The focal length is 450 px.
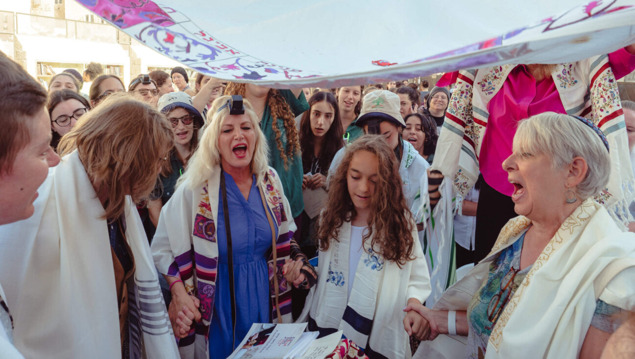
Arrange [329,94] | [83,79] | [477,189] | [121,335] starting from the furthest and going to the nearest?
[83,79], [329,94], [477,189], [121,335]

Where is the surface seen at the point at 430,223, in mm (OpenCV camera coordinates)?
(720, 283, 2869)

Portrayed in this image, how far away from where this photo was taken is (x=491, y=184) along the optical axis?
2.37 metres

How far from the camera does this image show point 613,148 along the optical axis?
1.95 metres

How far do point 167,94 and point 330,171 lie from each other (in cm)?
140

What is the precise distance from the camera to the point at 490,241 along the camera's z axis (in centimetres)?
247

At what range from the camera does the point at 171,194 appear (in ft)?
9.90

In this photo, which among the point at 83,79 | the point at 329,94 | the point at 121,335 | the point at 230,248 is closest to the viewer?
the point at 121,335

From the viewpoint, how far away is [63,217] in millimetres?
1636

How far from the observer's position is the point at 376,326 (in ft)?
7.72

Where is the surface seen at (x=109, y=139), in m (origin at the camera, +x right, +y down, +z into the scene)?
(-0.81, -0.16, 1.75)

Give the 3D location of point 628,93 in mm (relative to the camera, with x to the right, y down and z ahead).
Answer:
(5199, -1436, 7512)

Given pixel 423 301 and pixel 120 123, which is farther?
pixel 423 301

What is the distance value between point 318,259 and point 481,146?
44.1 inches

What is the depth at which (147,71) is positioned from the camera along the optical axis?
62.9 ft

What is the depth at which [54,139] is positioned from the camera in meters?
2.97

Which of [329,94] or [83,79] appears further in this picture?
[83,79]

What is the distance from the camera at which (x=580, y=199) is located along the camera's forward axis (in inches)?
66.2

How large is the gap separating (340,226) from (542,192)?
3.77 feet

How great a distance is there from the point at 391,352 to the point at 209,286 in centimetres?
100

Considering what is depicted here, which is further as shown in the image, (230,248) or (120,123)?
(230,248)

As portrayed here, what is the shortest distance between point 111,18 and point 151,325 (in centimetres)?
132

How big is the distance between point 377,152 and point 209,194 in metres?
0.97
